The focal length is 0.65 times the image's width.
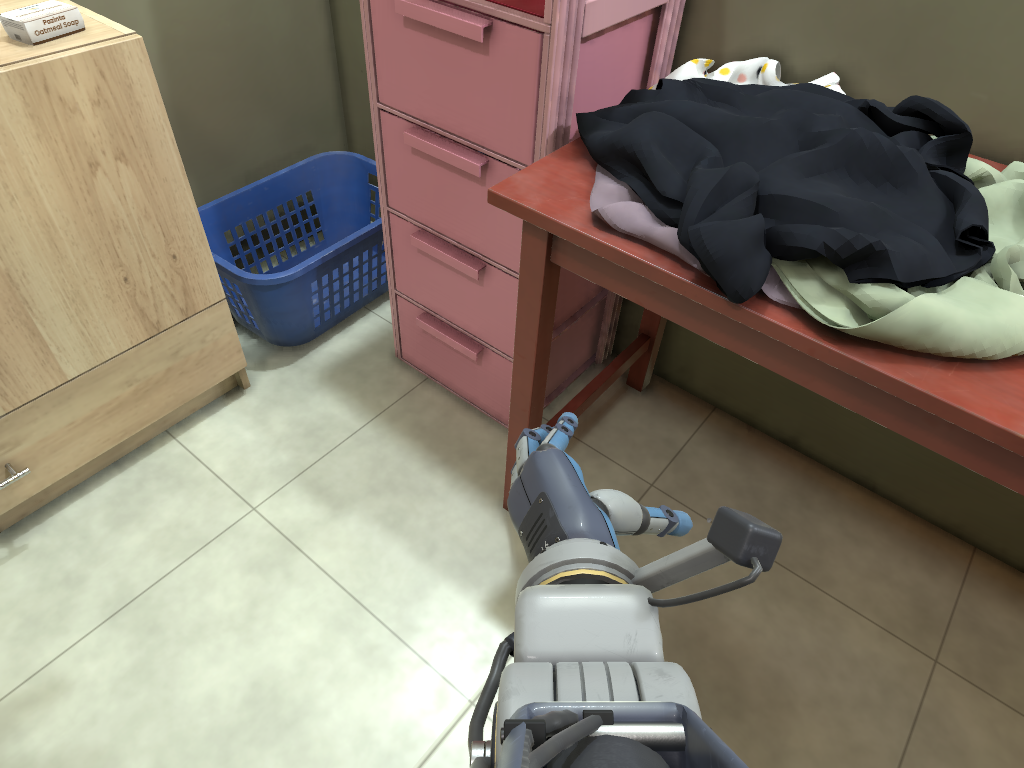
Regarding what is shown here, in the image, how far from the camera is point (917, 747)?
1.121 meters

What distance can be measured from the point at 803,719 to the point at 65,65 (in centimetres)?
156.3

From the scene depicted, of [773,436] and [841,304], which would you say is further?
[773,436]

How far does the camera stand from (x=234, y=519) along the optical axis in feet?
4.473

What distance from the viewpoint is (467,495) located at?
1433mm

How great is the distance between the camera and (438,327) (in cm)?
149.3

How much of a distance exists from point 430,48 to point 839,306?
0.772 metres

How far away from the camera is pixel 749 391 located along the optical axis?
5.122 feet

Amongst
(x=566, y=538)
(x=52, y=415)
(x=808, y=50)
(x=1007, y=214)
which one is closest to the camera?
(x=566, y=538)

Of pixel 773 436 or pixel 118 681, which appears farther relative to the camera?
pixel 773 436

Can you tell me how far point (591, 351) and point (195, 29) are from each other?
1187mm

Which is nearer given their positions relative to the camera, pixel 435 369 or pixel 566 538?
pixel 566 538

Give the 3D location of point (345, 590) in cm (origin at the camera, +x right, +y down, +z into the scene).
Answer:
(-31.5, 39.0, 126.7)

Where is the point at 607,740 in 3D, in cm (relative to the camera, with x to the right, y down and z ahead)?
(2.8, 10.4, 19.5)

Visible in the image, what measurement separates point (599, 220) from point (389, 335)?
103.4 centimetres

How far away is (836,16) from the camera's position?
1.053 meters

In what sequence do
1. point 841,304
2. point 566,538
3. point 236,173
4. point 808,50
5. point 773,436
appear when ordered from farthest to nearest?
point 236,173
point 773,436
point 808,50
point 841,304
point 566,538

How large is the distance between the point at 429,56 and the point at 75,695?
1.210m

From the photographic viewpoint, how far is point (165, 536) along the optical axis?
1329mm

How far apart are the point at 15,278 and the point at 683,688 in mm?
1228

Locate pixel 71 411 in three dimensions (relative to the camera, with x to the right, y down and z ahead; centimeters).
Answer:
(-82.9, 5.2, 126.2)

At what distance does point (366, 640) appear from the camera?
3.945ft

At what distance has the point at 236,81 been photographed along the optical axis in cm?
165.3
